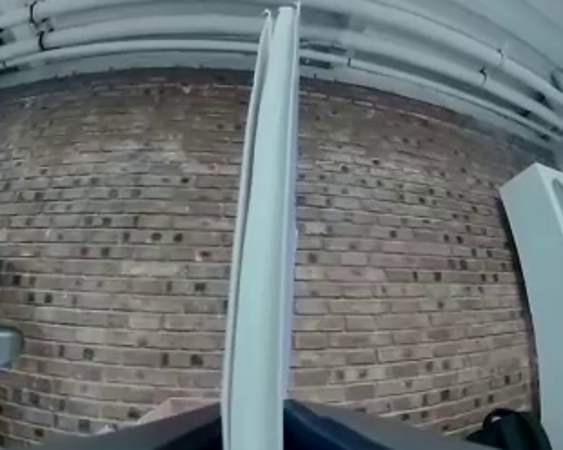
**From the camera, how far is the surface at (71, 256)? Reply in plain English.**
It's roughly 826 millimeters from the lens.

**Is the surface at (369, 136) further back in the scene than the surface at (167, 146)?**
yes

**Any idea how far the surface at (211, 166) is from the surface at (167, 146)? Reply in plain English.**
Just about 215 millimeters.

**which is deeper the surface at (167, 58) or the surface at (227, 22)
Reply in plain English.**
I think the surface at (167, 58).

